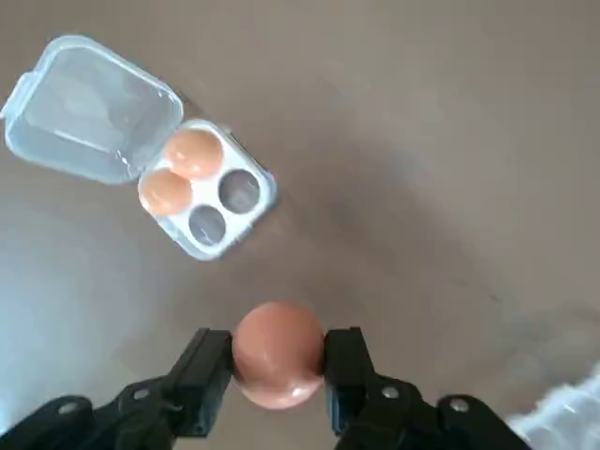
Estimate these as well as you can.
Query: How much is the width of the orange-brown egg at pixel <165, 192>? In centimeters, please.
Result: 4.4 cm
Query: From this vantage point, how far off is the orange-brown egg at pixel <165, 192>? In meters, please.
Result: 0.312 m
